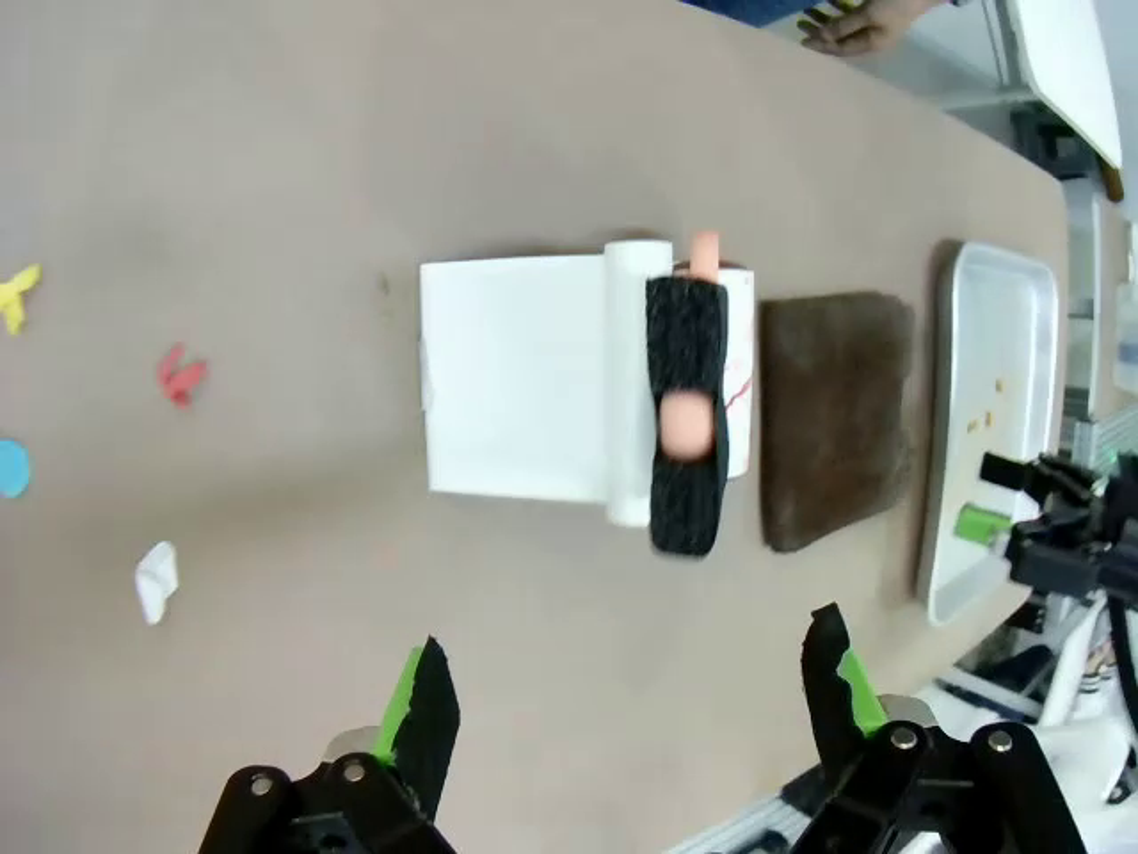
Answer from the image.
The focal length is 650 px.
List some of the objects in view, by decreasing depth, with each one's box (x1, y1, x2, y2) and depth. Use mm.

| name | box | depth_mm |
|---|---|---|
| white plastic piece | [1038, 598, 1106, 728] | 1618 |
| white tray | [919, 242, 1058, 624] | 579 |
| brown cloth | [759, 292, 914, 552] | 433 |
| white plastic piece | [135, 541, 178, 626] | 237 |
| red plastic piece | [158, 343, 206, 407] | 232 |
| blue round disc | [0, 439, 30, 498] | 198 |

